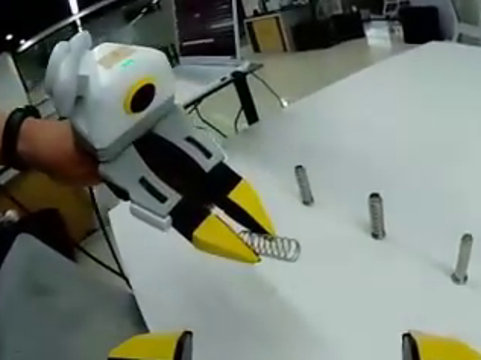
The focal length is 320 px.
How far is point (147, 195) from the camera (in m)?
0.203
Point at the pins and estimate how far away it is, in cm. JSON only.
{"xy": [375, 214], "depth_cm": 33.2}
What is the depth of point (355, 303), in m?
0.292
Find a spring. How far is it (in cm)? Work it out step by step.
Pixel: (278, 246)
Opposite edges: (246, 242), (300, 251)
Apparent size = sqrt((300 - 246)**2 + (251 - 242)**2) = 55 px
Real size ~ 3.9 cm
Depth = focal length * real size / apparent size = 320 * 3.9 / 55 = 22.7 cm
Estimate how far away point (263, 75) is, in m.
4.143
